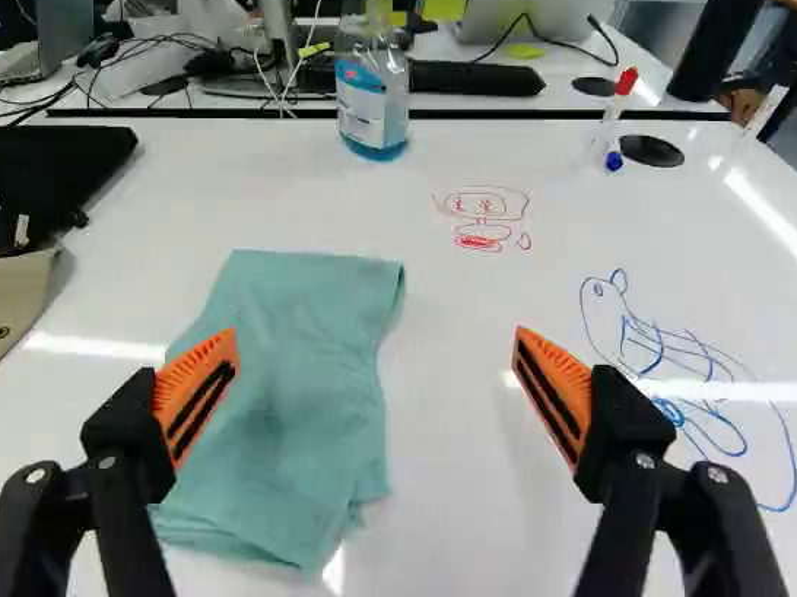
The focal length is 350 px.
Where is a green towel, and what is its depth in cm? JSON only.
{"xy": [285, 464], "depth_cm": 21.7}
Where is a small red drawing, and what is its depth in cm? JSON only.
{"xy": [492, 210], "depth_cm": 41.6}
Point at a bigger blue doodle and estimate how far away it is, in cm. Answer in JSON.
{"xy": [718, 429], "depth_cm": 24.3}
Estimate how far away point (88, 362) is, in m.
0.29
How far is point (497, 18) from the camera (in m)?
0.76
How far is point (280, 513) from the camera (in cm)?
20.0
